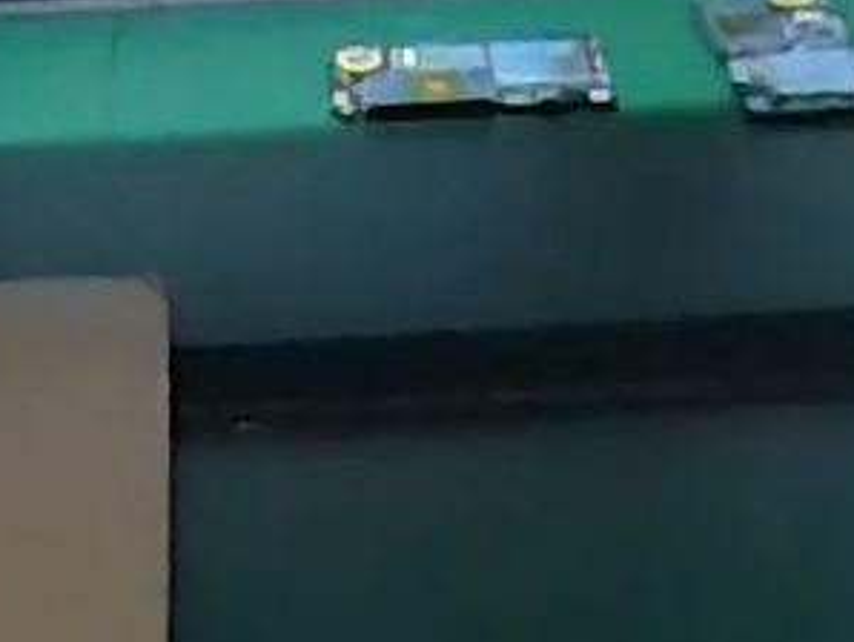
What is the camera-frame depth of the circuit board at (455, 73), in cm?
80.4
